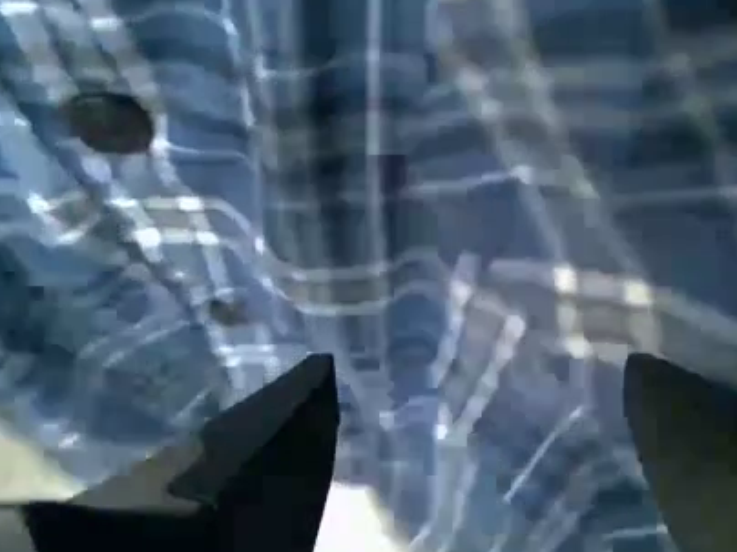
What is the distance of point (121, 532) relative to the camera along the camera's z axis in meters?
0.04

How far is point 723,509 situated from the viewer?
0.07m

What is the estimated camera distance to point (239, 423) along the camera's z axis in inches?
2.97

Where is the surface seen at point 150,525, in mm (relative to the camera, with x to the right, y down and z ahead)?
(-17, 19, 47)

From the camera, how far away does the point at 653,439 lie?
9.0 cm

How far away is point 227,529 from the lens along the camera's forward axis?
0.06m

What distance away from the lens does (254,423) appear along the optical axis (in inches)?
2.95

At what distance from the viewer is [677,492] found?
8.3 centimetres

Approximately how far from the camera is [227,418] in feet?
0.25

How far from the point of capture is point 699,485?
7.7 centimetres
